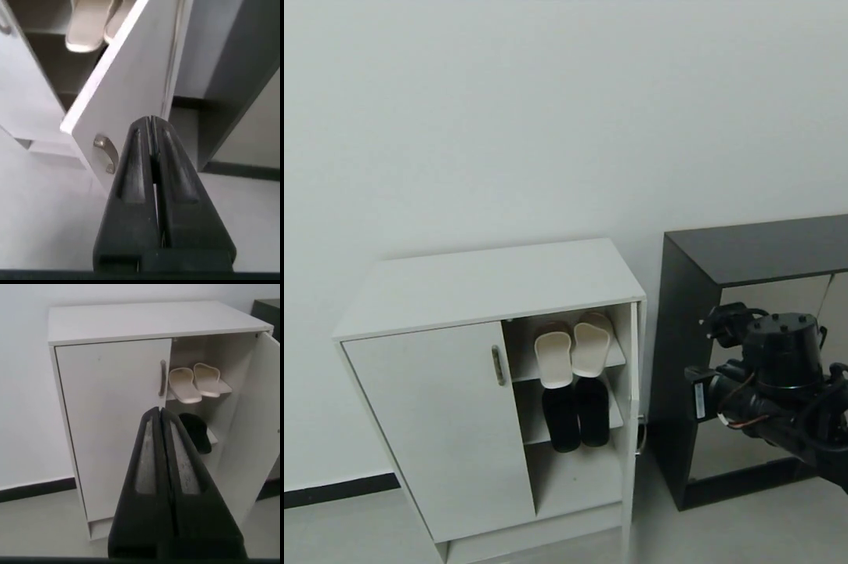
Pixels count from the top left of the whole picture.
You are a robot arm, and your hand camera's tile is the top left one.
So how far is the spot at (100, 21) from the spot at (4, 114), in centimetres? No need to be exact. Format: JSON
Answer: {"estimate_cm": 49}
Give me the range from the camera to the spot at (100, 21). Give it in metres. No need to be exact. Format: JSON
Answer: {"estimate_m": 0.50}
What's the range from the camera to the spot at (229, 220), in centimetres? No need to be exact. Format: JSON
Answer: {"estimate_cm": 90}
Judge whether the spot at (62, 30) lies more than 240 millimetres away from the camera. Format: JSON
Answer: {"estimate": true}
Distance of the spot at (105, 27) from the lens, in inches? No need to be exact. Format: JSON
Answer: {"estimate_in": 20}
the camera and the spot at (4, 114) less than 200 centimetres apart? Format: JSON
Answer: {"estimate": true}
